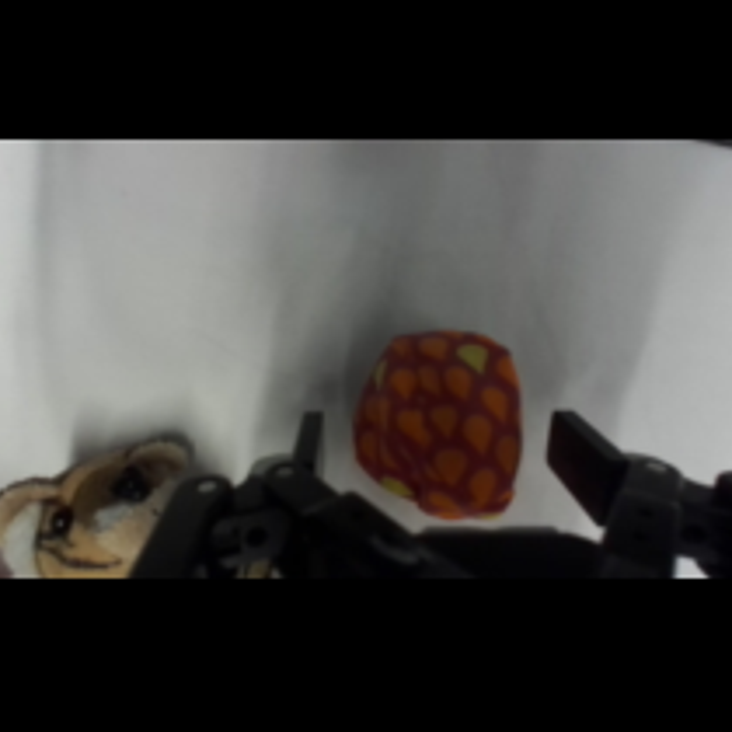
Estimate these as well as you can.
- am i right that the spot at pixel (x=343, y=245) is further from camera than the ball near (x=440, y=420)
A: Yes B: No
- A
- How far away does the spot at pixel (x=458, y=413) sit from the point where this was shot?
A: 25.6 centimetres B: 13.8 centimetres C: 47.5 centimetres D: 7.4 centimetres
- B
- which is nearer, the spot at pixel (x=64, y=500) or the spot at pixel (x=263, y=395)
A: the spot at pixel (x=263, y=395) B: the spot at pixel (x=64, y=500)
- B
- What distance is the spot at pixel (x=569, y=413) from the camera at?
A: 14.0 centimetres B: 3.2 centimetres C: 6.7 centimetres
- A
- Work out how far the spot at pixel (x=130, y=413) is from the camera's viewpoint.
A: 5.8 centimetres B: 12.3 centimetres C: 8.4 centimetres D: 18.0 centimetres
- D
- Could you estimate how far the spot at pixel (x=723, y=256) is from the camera?
A: 18.0 centimetres B: 29.4 centimetres
- A
- How distant is the spot at pixel (x=64, y=500) from the ball near (x=440, y=420)?
A: 13.3 centimetres B: 7.2 centimetres C: 24.4 centimetres
- A
